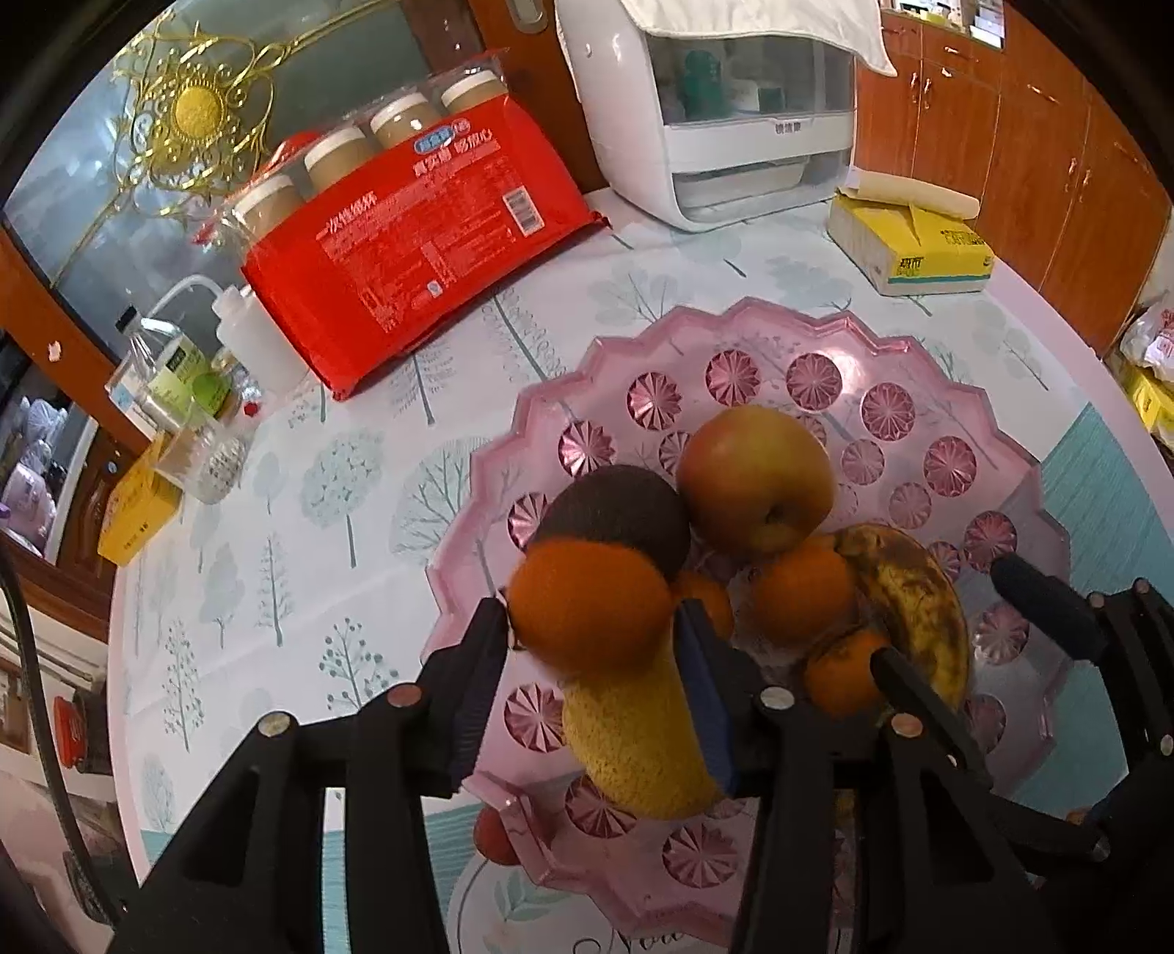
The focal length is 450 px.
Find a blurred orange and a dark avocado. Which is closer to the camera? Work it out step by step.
Blurred orange: pixel (591, 606), depth ~ 10.5 cm
Dark avocado: pixel (617, 514), depth ~ 15.9 cm
Compare the depths: 10.5 < 15.9
Answer: blurred orange
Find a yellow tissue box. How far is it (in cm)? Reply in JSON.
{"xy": [910, 250], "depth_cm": 23.6}
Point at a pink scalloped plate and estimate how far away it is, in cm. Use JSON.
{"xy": [912, 351], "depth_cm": 17.1}
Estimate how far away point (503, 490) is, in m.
0.193
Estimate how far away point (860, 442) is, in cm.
19.9
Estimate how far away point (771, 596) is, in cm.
16.7
